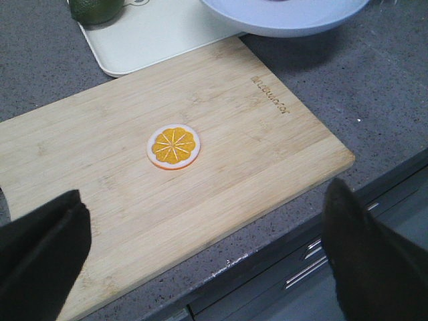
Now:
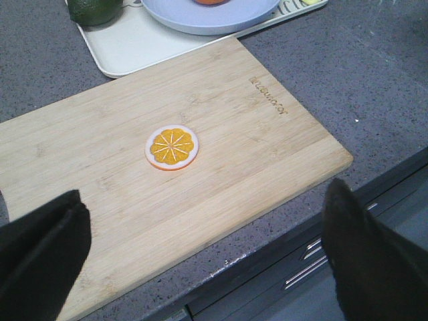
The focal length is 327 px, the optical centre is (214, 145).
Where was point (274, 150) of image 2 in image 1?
[276, 150]
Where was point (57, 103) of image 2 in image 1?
[58, 102]
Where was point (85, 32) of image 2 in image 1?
[86, 31]
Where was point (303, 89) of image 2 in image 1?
[305, 89]
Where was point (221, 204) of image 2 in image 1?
[222, 203]
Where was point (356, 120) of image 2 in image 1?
[358, 120]
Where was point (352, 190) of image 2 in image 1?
[354, 190]
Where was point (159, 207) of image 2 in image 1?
[161, 207]
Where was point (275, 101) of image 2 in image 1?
[277, 100]
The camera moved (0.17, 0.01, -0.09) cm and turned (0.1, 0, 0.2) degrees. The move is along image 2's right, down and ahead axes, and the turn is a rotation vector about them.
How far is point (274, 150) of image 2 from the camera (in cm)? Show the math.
Same point in image 1: (276, 150)
Lens distortion: small
Corrected for the turn = (276, 150) rotated by (-0.1, 0, -0.2) degrees = (276, 150)
Shift in x = 276 - 274 = 2 px, too small to triangulate
Depth by eye ≈ 34.7 cm
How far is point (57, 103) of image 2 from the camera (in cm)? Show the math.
Same point in image 1: (58, 102)
Lens distortion: small
Corrected for the turn = (58, 102) rotated by (-0.1, 0, -0.2) degrees = (58, 103)
Shift in x = 58 - 57 = 1 px, too small to triangulate
Depth by eye ≈ 39.2 cm
